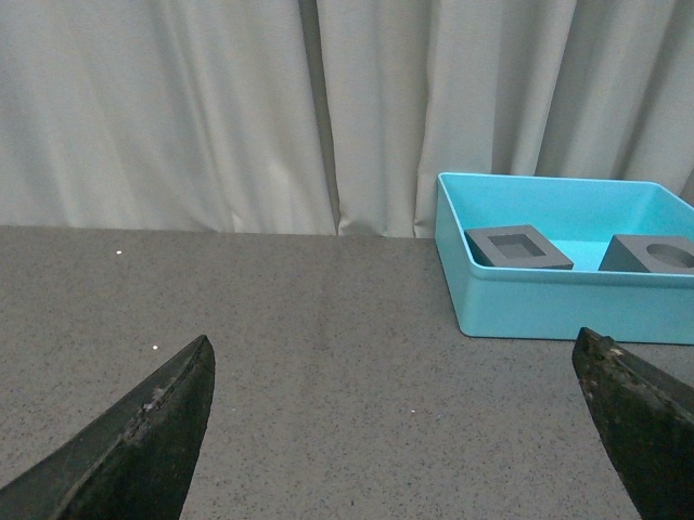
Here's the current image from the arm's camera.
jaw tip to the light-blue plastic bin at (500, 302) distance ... 38.1 cm
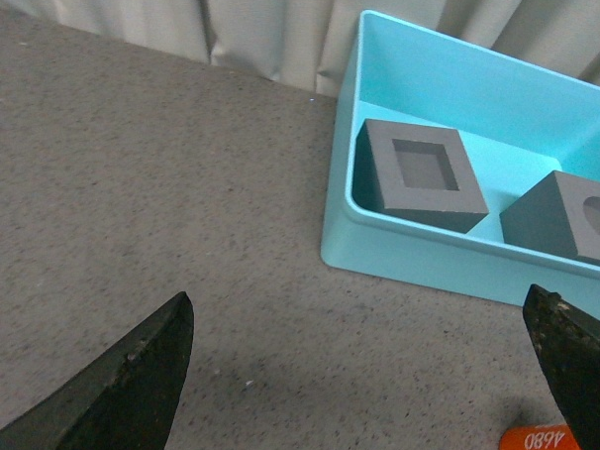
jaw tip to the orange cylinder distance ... 26.5 cm
